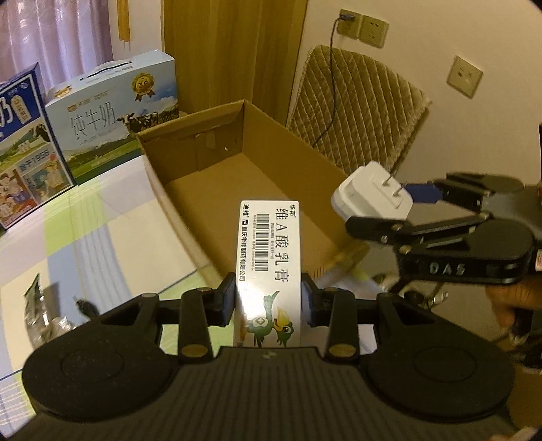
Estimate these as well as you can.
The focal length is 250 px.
Where along the depth axis is the white medicine carton near (269, 251), counting from the camera, in cm? No need to be exact. Just the number.
15
Which is the more faraway one, the point at (320, 181) or the point at (428, 112)?
point at (428, 112)
Depth to the table near (101, 237), please. I need it in cm. No need to be exact. Just the number.
37
I'd like to know which is nearer the camera: the point at (322, 34) or the open cardboard box near (257, 169).
open cardboard box near (257, 169)
How far back from the lens is the point at (251, 152), in cm? No need to be exact. Just the number.
51
